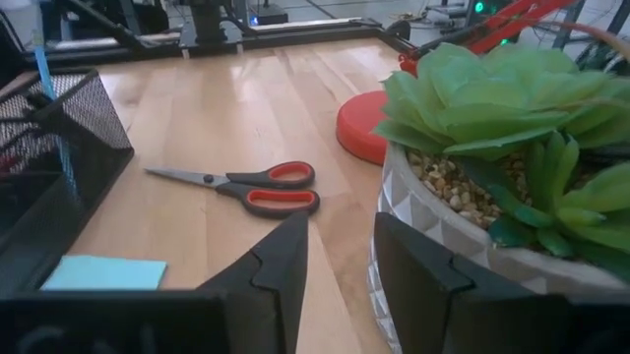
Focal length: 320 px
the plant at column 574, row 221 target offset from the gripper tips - Right 7 cm, then up 1 cm, then back 1 cm
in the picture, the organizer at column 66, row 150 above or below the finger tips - Above
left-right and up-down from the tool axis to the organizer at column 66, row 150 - Left 23 cm, then down 2 cm
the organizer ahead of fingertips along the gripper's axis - 17 cm
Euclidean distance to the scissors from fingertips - 22 cm
